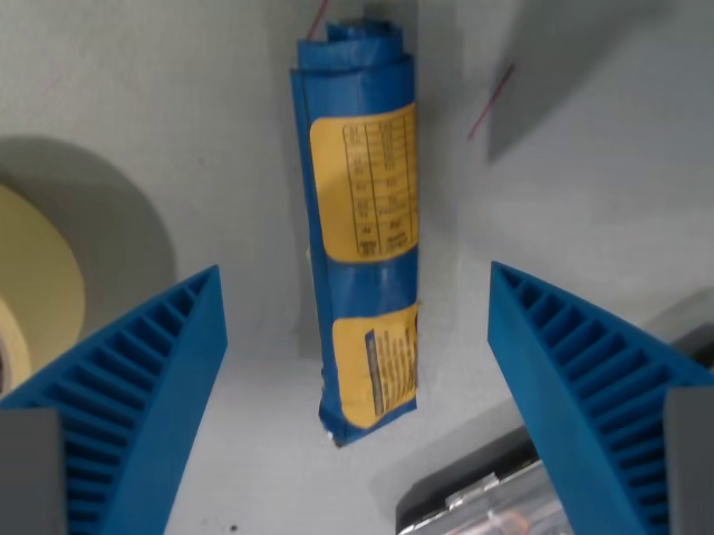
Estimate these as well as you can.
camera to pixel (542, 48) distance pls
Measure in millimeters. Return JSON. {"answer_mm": 225}
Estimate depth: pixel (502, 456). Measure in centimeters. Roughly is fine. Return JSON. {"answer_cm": 30}
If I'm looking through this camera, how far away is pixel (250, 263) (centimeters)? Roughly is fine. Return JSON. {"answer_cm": 26}
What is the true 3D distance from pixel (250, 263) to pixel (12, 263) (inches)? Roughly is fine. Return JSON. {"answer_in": 3}
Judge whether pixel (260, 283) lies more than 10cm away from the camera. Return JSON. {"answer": true}
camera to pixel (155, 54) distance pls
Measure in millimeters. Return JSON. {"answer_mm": 226}
